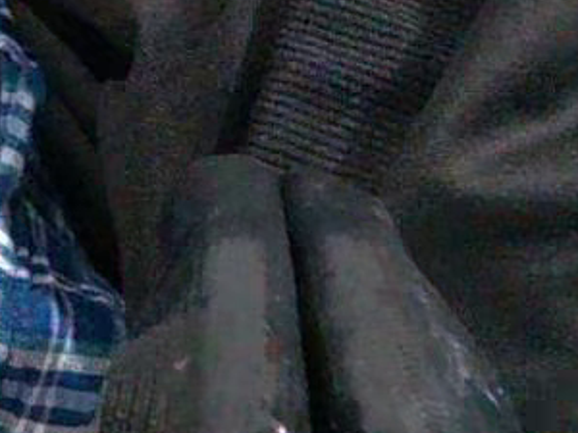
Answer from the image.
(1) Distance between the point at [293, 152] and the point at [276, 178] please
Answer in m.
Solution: 0.026
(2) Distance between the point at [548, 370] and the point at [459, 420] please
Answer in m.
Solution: 0.055
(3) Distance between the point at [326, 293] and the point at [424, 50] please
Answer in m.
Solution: 0.057
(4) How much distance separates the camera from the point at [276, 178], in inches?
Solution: 3.2
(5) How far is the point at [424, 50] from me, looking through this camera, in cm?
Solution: 10.9
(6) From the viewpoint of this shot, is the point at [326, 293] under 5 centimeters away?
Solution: No
